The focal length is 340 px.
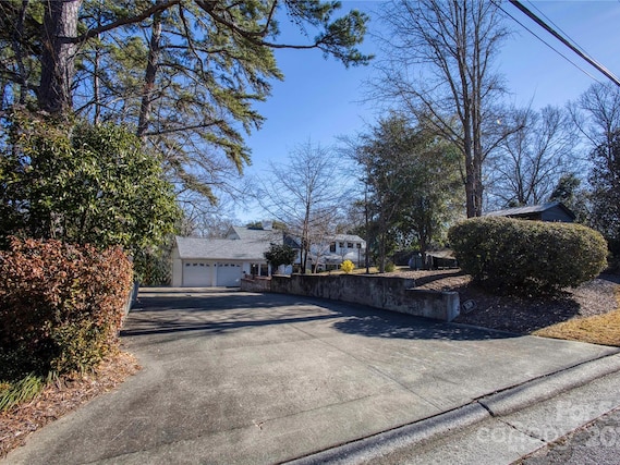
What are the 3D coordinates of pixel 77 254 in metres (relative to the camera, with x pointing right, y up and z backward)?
(-2.52, -0.24, -3.82)

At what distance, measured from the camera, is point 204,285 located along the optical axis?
102 ft

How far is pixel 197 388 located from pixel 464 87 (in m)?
12.8

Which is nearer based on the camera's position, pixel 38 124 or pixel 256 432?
pixel 256 432

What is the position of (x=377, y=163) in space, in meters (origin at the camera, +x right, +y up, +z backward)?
(3.48, 3.52, -17.48)

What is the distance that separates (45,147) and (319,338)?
15.6ft

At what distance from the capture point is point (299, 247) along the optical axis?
78.0ft

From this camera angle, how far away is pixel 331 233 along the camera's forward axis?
21.9m

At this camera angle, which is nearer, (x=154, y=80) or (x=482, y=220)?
(x=482, y=220)

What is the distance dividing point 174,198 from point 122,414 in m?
4.03

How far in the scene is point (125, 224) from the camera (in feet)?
17.8

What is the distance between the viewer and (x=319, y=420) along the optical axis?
2.92m

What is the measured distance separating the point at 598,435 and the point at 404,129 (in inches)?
683

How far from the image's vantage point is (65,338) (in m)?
3.46

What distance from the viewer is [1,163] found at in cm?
435

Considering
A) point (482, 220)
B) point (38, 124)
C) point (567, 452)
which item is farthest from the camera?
point (482, 220)

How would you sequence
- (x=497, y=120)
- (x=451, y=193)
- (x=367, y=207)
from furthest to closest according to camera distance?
(x=451, y=193) > (x=367, y=207) > (x=497, y=120)

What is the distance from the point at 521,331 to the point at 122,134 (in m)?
7.55

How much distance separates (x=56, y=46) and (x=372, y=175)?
44.1 feet

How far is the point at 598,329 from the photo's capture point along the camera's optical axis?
5.57 m

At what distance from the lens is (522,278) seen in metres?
7.27

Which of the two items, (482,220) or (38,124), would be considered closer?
(38,124)

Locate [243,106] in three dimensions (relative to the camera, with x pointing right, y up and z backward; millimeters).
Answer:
(-2186, 4189, -11449)
